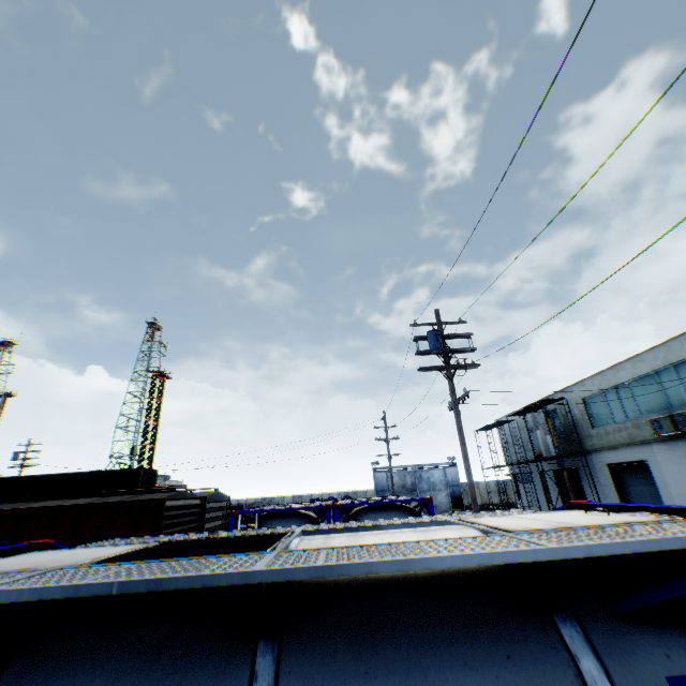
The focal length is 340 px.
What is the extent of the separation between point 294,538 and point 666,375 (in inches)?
998

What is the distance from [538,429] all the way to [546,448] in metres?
1.53

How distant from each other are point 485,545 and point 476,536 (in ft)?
1.11

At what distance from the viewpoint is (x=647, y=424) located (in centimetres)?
2092

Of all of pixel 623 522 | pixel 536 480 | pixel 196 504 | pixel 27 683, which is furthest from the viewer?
pixel 536 480

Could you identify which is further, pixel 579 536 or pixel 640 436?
pixel 640 436

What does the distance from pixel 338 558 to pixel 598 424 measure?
3023cm

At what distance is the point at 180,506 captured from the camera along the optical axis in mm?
11828

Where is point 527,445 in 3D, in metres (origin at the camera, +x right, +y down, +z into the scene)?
(18.50, 10.24, 34.31)

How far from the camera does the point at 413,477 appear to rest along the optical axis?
46.7 meters

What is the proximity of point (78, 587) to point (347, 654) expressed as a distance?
1424mm

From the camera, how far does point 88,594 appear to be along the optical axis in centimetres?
174

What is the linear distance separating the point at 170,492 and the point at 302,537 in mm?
10969

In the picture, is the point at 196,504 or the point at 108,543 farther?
the point at 196,504

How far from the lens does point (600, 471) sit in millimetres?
25125

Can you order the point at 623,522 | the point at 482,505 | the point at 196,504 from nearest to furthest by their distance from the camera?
the point at 623,522
the point at 196,504
the point at 482,505

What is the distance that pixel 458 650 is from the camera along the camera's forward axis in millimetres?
1784

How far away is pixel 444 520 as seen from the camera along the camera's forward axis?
12.1ft

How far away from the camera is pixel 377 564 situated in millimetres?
1800

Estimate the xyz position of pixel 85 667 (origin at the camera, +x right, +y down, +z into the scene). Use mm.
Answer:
(-1337, 1682, 1779)

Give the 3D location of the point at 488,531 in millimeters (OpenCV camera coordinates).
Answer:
(1119, 1449, 2643)

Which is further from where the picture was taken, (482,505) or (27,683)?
(482,505)

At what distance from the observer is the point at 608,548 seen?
1.85 meters
